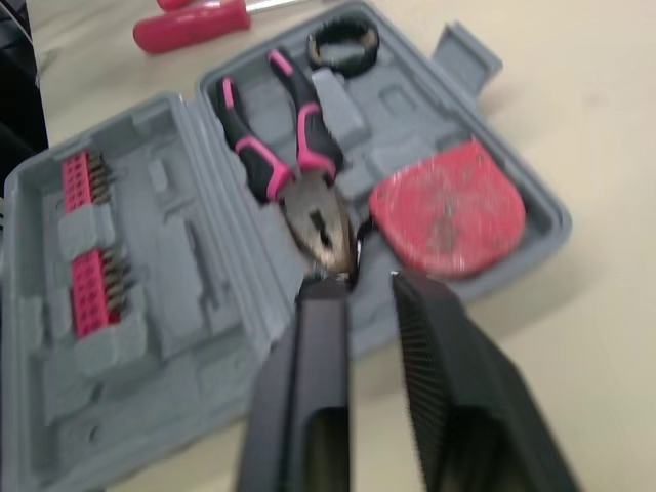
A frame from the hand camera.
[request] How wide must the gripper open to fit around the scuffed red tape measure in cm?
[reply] 5.9
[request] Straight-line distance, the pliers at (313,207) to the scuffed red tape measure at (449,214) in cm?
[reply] 6.3
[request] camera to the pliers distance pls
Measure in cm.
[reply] 19.2
